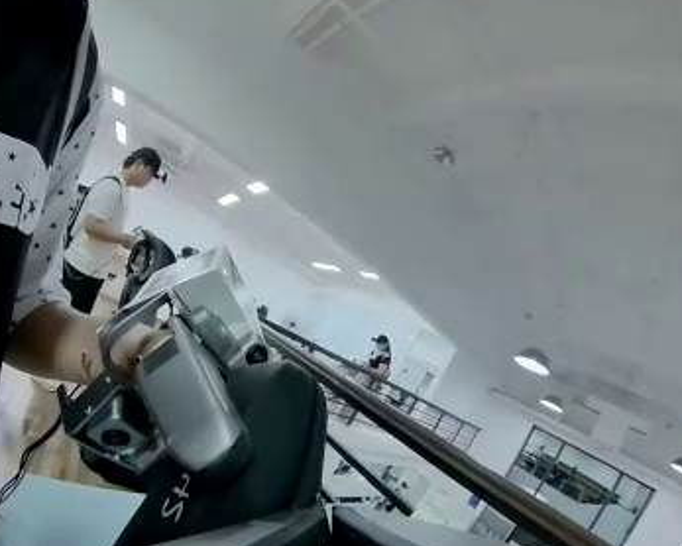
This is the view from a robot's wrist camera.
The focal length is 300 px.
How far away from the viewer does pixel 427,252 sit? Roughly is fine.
435cm
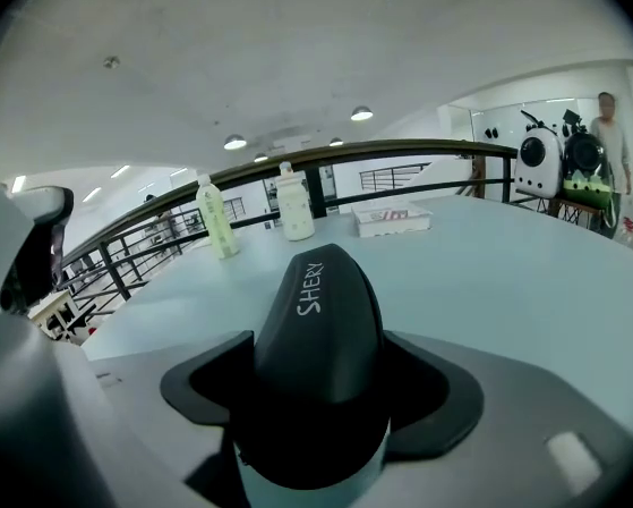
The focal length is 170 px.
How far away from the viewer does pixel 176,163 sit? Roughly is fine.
348cm
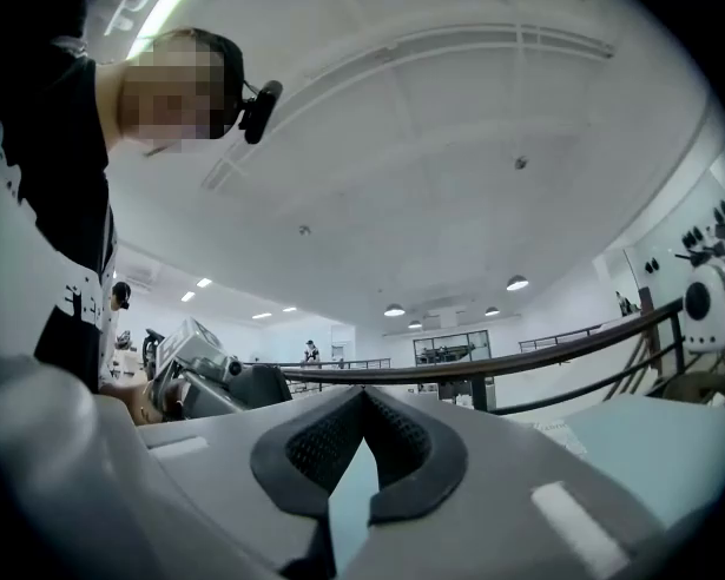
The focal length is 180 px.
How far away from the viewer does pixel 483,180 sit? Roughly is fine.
241cm
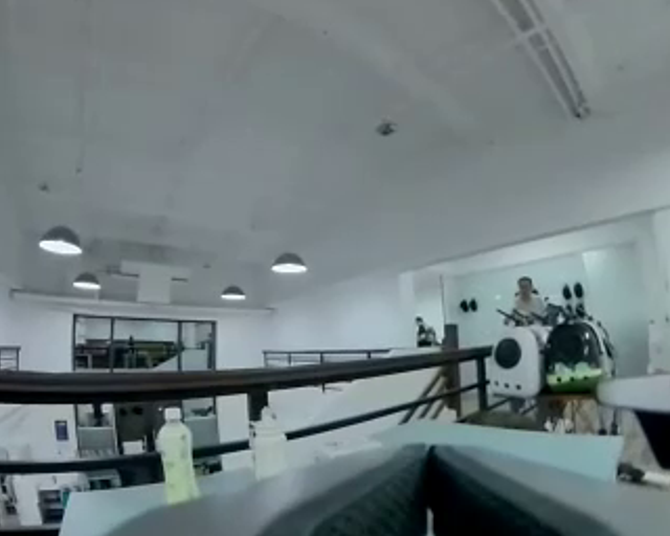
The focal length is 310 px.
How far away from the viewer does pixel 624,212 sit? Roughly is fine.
225cm
